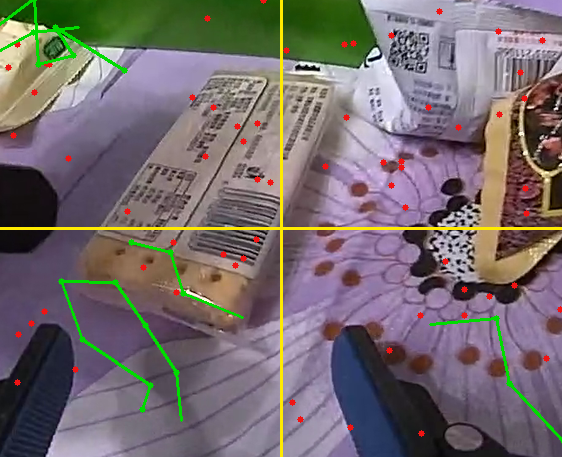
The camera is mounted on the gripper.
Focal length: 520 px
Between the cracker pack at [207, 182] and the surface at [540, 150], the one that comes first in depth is the surface at [540, 150].
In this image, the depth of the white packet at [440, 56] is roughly 0.142 metres.
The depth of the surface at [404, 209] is 0.164 metres.
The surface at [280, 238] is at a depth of 0.161 metres.
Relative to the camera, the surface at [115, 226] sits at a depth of 0.152 metres.
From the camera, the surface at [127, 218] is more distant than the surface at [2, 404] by 0.076 metres.
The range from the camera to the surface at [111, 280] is 0.144 metres.
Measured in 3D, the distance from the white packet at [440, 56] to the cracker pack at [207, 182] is 0.081 metres.
